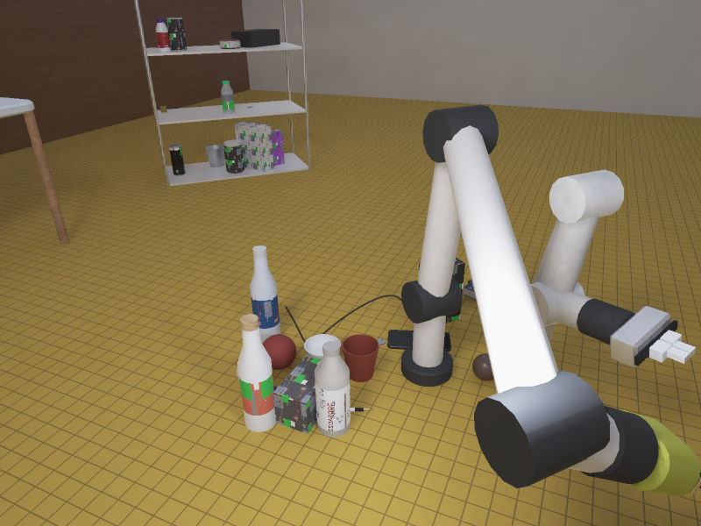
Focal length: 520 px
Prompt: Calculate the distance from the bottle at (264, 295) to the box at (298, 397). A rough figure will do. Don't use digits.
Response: Thirty centimetres

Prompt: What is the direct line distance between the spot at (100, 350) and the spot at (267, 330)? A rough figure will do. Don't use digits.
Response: Thirty-nine centimetres

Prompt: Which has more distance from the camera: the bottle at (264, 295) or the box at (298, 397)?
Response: The bottle

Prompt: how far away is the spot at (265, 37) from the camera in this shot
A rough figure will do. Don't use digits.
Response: Two hundred twenty-nine centimetres

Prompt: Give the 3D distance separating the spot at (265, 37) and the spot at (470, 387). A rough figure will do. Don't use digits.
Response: One hundred eighty-three centimetres

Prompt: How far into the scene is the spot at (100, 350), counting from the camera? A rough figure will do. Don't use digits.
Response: One hundred twenty-one centimetres

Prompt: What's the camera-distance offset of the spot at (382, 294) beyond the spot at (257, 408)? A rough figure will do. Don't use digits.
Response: Forty-seven centimetres

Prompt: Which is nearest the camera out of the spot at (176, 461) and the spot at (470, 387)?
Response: The spot at (176, 461)

